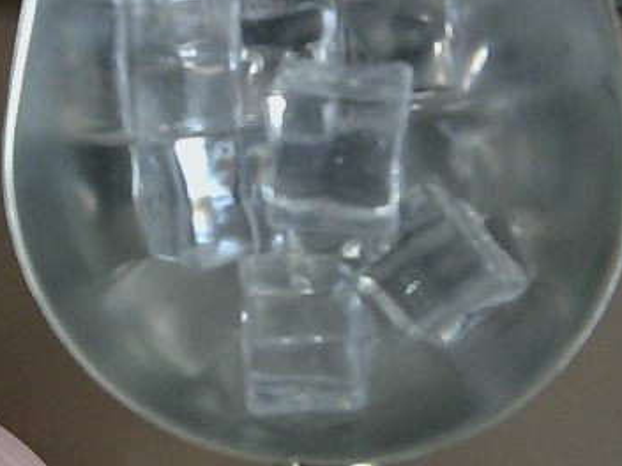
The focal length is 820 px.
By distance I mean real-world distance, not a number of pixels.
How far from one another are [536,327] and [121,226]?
87 millimetres

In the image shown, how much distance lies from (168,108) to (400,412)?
62 millimetres

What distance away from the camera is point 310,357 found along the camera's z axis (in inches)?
5.04

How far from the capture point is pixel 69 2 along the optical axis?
13.7cm

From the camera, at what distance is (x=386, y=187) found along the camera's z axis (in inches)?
5.44

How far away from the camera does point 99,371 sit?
0.130 metres

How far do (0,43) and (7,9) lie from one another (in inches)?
0.53

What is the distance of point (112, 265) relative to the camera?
0.444 feet

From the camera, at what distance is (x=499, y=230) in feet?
0.493

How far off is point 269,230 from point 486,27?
0.055 metres

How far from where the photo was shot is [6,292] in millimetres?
322

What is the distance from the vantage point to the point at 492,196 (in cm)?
15.1

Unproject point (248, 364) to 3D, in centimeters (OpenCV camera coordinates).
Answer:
(-1.0, 2.0, 12.4)

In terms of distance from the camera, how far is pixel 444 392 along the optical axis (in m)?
0.132

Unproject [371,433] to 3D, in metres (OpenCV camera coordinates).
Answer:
(0.009, 0.030, 0.122)

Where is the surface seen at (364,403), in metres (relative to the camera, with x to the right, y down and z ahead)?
(0.008, 0.026, 0.126)

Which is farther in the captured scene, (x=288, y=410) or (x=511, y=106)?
(x=511, y=106)

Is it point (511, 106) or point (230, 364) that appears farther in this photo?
point (511, 106)

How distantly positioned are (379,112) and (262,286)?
0.115 feet

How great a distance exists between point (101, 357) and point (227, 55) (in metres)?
0.054
